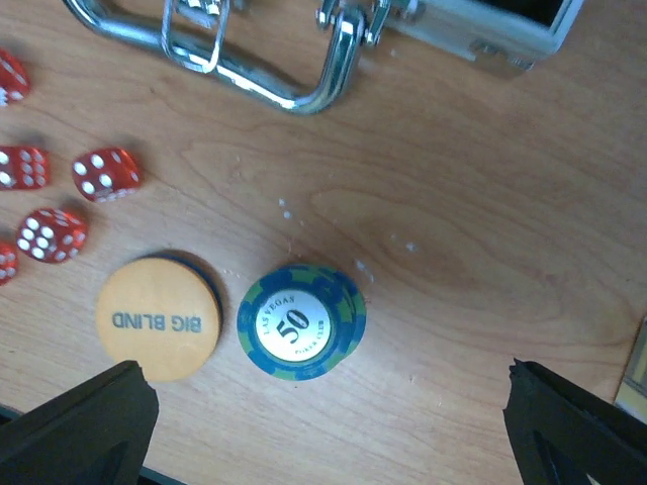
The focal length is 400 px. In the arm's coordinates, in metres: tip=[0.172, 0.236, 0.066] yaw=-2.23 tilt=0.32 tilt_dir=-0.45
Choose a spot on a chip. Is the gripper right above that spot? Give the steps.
Chip: at (299, 328)
Spot straight below the gripper: (337, 325)
Error right in the image ≈ -0.013 m
Error up in the image ≈ -0.001 m
Image right, in the arm's axes = (cos(yaw), sin(yaw)) = (cos(-2.23), sin(-2.23)) = (-0.612, -0.790)
Image up, in the arm's axes = (-sin(yaw), cos(yaw)) = (0.790, -0.612)
Move = error right · image right + error up · image up = -0.013 · (-0.612, -0.790) + (-0.001) · (0.790, -0.612) = (0.007, 0.011) m
New position = tip + move = (0.172, 0.236) + (0.007, 0.011) = (0.179, 0.247) m
Distance to move = √(0.007² + 0.011²) = 0.013 m
Lined up (within 0.02 m)? 0.013 < 0.02, so yes
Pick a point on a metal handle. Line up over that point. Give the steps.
Metal handle: at (187, 47)
Spot straight below the gripper: (337, 325)
Error right in the image ≈ -0.050 m
Error up in the image ≈ 0.093 m
Image right, in the arm's axes = (cos(yaw), sin(yaw)) = (cos(-2.23), sin(-2.23)) = (-0.612, -0.790)
Image up, in the arm's axes = (-sin(yaw), cos(yaw)) = (0.790, -0.612)
Move = error right · image right + error up · image up = -0.050 · (-0.612, -0.790) + 0.093 · (0.790, -0.612) = (0.104, -0.017) m
New position = tip + move = (0.172, 0.236) + (0.104, -0.017) = (0.276, 0.219) m
Distance to move = √(0.104² + (-0.017)²) = 0.105 m
Already lined up (within 0.02 m)? 0.105 ≥ 0.02, so no
